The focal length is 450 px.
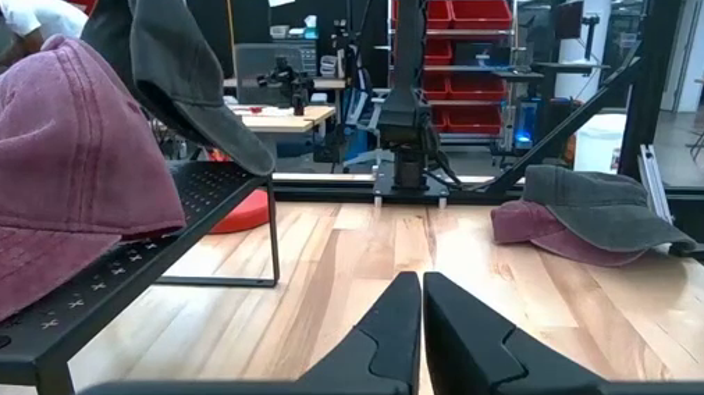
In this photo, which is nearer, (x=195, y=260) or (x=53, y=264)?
(x=53, y=264)

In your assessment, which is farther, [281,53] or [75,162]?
[281,53]

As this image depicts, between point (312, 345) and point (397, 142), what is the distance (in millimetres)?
427

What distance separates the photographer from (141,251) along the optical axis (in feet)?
0.871

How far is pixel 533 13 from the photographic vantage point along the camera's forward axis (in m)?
4.337

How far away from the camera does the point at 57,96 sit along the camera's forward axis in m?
0.254

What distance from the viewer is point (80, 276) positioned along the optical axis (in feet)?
0.785

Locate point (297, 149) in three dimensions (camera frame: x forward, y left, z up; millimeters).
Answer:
(2643, 311, 274)

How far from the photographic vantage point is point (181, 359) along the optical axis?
384mm

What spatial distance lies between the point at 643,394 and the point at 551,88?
443.1cm

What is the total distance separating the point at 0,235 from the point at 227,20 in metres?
4.841

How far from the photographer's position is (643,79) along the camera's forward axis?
2.175 ft

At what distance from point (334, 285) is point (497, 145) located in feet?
14.501

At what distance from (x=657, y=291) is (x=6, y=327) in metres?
0.551

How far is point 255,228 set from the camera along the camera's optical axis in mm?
667

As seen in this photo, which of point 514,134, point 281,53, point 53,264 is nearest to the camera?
point 53,264

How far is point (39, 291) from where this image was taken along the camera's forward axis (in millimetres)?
222

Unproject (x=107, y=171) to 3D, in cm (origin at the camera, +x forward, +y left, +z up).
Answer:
(27.0, 14.1, 1.5)

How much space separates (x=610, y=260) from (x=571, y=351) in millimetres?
201

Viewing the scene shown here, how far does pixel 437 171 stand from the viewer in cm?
87.0

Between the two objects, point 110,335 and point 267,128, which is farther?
point 267,128

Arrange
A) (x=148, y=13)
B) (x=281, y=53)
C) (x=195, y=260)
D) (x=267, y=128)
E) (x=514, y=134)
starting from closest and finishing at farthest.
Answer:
1. (x=148, y=13)
2. (x=195, y=260)
3. (x=267, y=128)
4. (x=281, y=53)
5. (x=514, y=134)

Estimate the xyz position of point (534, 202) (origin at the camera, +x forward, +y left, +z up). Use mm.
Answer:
(594, -248, -7)
